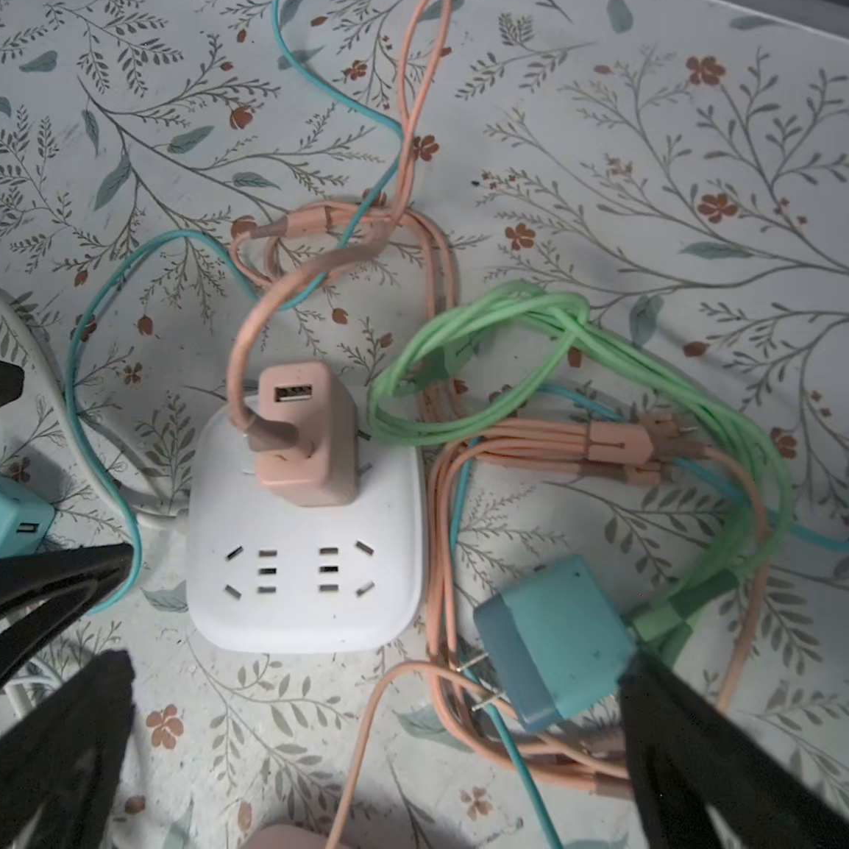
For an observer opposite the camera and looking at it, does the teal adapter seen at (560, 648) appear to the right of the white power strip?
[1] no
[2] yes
1
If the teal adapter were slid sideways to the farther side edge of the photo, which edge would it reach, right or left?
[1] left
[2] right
1
